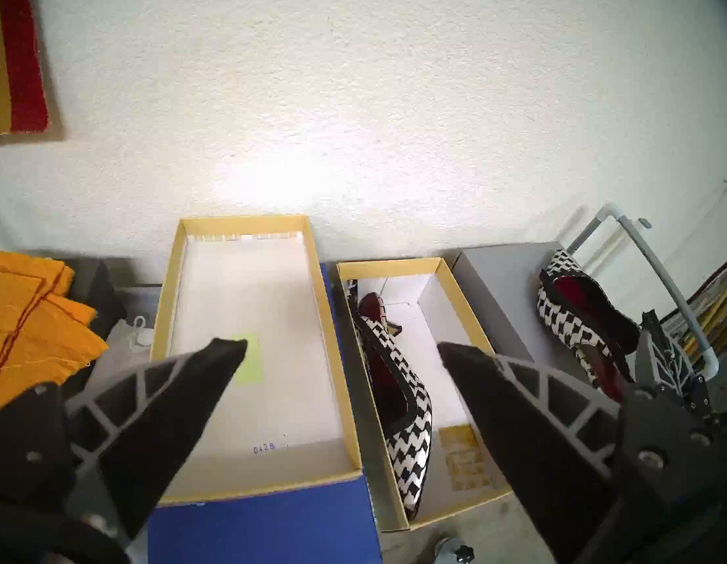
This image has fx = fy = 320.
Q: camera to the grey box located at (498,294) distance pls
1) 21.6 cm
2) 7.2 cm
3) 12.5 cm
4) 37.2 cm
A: 4)
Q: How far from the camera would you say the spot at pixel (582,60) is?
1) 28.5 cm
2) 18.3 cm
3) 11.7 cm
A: 1)
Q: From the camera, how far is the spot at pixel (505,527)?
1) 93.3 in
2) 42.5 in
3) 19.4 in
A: 2)
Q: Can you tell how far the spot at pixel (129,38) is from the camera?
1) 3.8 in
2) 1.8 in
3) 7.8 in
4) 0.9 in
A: 3)
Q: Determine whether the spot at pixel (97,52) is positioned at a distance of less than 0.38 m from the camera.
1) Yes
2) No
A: 1)
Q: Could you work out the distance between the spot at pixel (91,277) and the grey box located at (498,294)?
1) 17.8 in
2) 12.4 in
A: 1)
